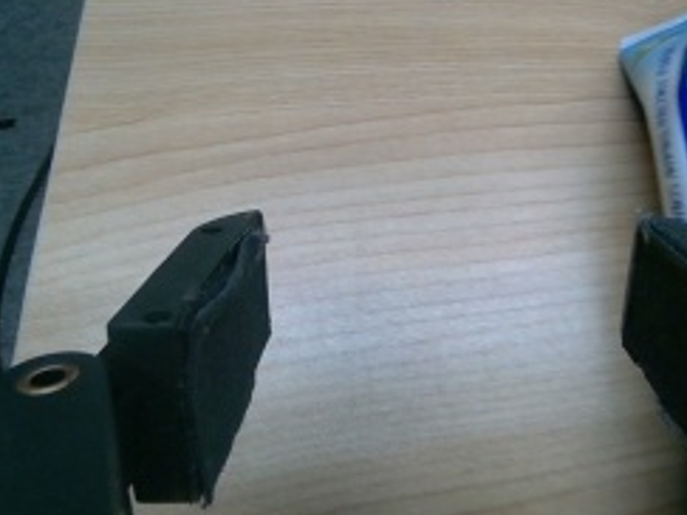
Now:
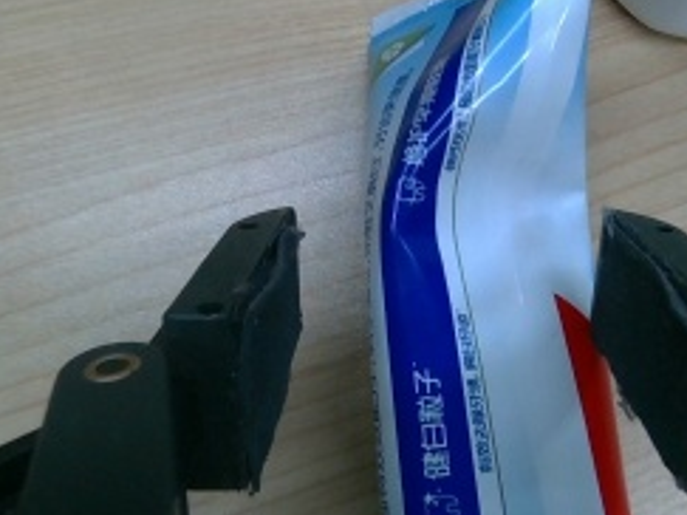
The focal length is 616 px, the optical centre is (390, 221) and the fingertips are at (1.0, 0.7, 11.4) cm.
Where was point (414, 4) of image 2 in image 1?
[659, 26]
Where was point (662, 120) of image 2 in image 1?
out of view
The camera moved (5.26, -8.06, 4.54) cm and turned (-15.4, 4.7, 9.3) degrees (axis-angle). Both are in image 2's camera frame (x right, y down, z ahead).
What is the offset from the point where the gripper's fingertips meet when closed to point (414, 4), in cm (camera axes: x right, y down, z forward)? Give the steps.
In image 1: (659, 26)
Lens distortion: small
Corrected for the turn = (659, 26) rotated by (15.4, -4.7, -9.3) degrees = (582, -212)
Shift in y = -212 − 4 = -216 px
Pixels from centre = -212 − 221 = -433 px
Depth = (focal length × move down − pixels from centre × move ahead) / shift = (616 × (-8.06) − (-433) × 4.54) / (-216) = (-4964.96 − (-1965.82)) / (-216) = -2999.14 / (-216) = 13.9 cm
Right of the camera = (x − centre x) × depth / focal length = (414 − 390) × 13.9 / 616 = 0.5 cm
Down from the camera = (y − centre y) × depth / focal length = (4 − 221) × 13.9 / 616 = -4.9 cm
Offset = (right, down, depth) − fingertips = (0.5, -4.9, 13.9) − (1.0, 0.7, 11.4) = (-0.5, -5.6, 2.5) cm
Would closing now pinch that exact spot? no
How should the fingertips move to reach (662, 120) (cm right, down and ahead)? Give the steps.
In image 1: out of view, so can't triangulate
Depth by eye ≈ 14.6 cm
Right of the camera = (x − centre x) × depth / focal length = (662 − 390) × 14.6 / 616 = 6.4 cm
Down from the camera = (y − centre y) × depth / focal length = (120 − 221) × 14.6 / 616 = -2.4 cm
Offset = (right, down, depth) − fingertips = (6.4, -2.4, 14.6) − (1.0, 0.7, 11.4) = (5.4, -3.1, 3.2) cm
Would closing now pinch that exact spot? no
